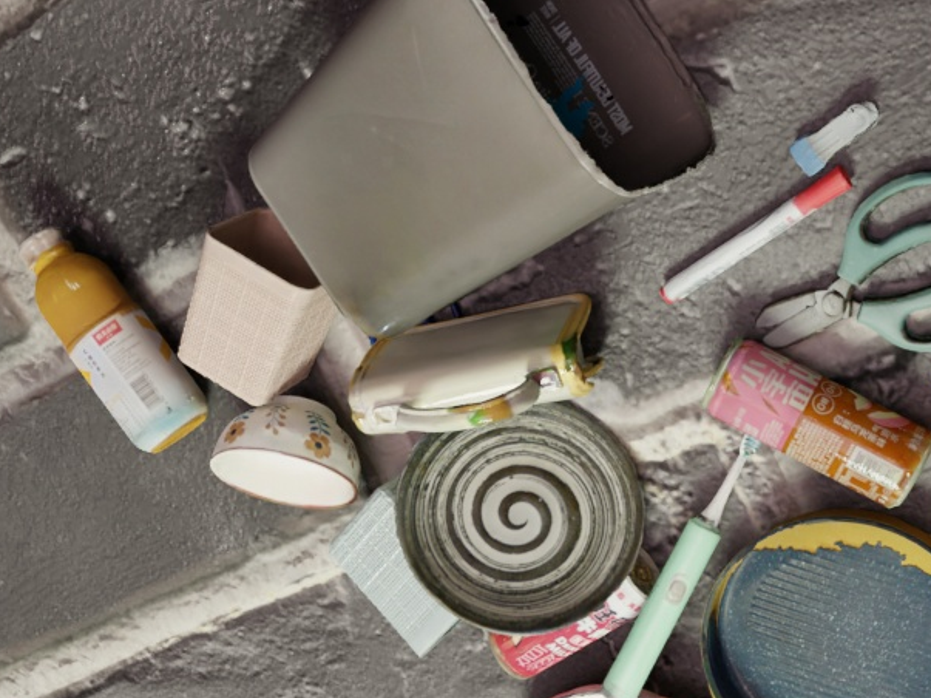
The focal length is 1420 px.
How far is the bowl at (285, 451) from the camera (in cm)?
108.4
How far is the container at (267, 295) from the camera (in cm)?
104.8
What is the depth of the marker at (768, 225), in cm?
93.5
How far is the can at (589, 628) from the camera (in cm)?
106.3
